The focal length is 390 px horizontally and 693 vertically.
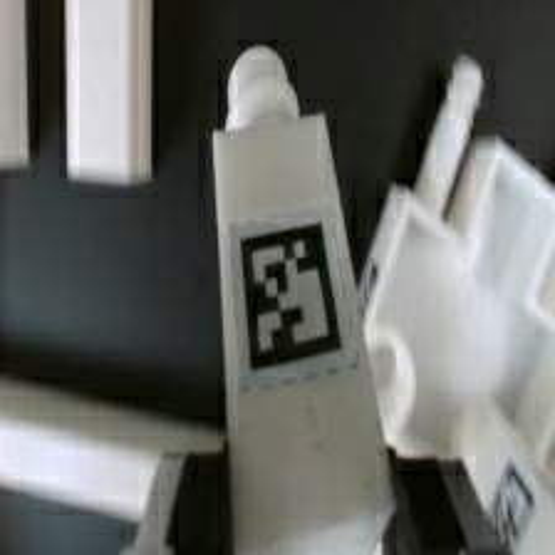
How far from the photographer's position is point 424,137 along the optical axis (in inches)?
8.28

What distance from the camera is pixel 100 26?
0.182 meters

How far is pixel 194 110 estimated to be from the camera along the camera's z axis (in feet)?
0.700

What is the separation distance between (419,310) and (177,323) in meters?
0.136

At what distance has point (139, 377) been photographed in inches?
8.96

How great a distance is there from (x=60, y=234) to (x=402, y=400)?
0.198 meters

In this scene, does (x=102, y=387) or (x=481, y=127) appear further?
(x=102, y=387)

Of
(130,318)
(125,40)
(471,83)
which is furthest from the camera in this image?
(130,318)

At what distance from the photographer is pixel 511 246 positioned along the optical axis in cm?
21.0

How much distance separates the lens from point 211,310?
0.731 ft

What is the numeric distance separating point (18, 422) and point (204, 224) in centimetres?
11.9

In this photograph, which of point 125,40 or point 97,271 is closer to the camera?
point 125,40

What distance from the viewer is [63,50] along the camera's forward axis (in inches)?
8.38

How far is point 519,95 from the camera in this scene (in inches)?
8.14

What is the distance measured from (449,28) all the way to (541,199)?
2.78 inches

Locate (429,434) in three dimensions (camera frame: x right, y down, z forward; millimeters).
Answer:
(84, 51, 221)

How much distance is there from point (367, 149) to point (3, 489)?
24.0 cm

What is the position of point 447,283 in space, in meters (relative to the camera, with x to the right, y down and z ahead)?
(0.090, 0.003, 0.213)

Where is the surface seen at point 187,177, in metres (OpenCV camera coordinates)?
(-0.052, -0.030, 0.217)

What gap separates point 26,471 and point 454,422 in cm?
23.9

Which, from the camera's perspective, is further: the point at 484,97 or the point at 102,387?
the point at 102,387

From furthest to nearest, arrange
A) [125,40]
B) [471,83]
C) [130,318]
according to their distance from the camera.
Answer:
[130,318]
[471,83]
[125,40]

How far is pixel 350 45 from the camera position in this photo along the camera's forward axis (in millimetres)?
208
